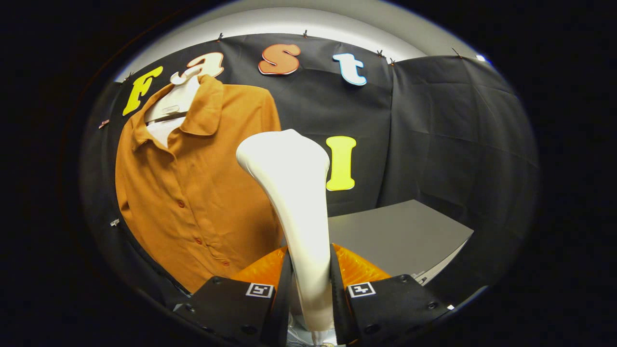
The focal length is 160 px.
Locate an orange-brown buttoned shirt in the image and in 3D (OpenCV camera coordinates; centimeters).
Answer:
(193, 193), at (-21.6, 2.7, 22.7)

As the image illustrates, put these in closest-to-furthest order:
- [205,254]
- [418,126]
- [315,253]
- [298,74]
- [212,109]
[315,253] → [212,109] → [205,254] → [298,74] → [418,126]

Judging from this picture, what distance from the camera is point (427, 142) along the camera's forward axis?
0.74 metres

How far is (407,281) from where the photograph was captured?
57 millimetres

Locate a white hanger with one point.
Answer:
(173,103)

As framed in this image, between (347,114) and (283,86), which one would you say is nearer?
(283,86)

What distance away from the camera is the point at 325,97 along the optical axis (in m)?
0.70

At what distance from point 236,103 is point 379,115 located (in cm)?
88.3

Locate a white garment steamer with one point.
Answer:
[294, 193]

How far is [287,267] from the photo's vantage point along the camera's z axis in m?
0.10

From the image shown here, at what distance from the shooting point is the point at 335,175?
0.85 meters

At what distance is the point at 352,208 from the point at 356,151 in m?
0.41

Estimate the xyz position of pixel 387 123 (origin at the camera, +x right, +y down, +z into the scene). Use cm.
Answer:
(49.0, -42.5, 88.5)

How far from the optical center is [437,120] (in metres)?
0.65

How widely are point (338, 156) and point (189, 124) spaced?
727 millimetres

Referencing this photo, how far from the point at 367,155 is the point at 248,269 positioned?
36.28 inches

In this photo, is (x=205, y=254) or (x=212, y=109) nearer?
(x=212, y=109)

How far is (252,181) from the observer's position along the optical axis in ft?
0.86

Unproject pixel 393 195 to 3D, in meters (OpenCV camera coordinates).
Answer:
(0.559, 0.125, 0.979)

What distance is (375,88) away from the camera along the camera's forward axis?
0.78 m
